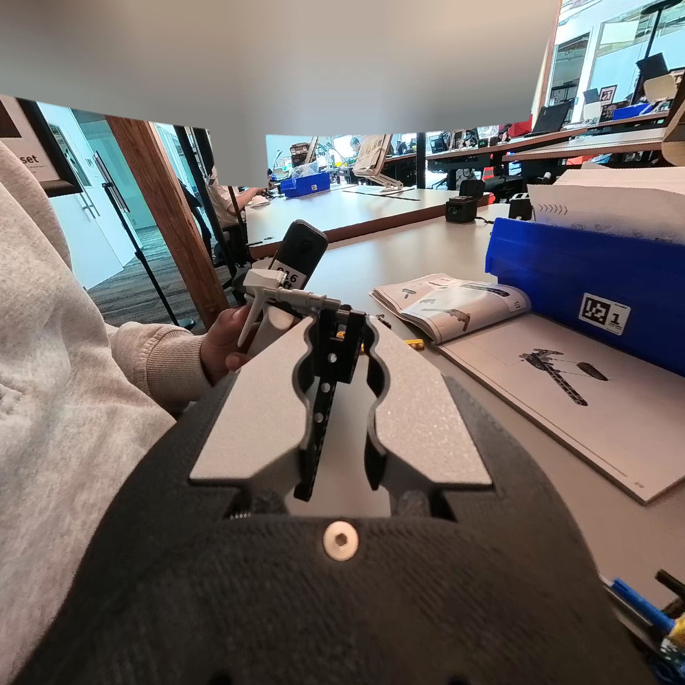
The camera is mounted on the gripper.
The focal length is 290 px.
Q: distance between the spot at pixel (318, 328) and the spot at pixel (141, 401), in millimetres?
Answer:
Estimated: 191 millimetres.
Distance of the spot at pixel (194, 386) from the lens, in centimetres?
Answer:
28.1 centimetres from the camera.
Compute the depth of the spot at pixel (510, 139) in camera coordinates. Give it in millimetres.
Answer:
The spot at pixel (510, 139) sits about 2284 millimetres away.
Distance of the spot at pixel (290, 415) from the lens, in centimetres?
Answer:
Around 7.9 centimetres.
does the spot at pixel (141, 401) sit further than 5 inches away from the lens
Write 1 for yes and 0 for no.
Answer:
1
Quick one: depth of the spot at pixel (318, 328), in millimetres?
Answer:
It's roughly 141 millimetres from the lens.
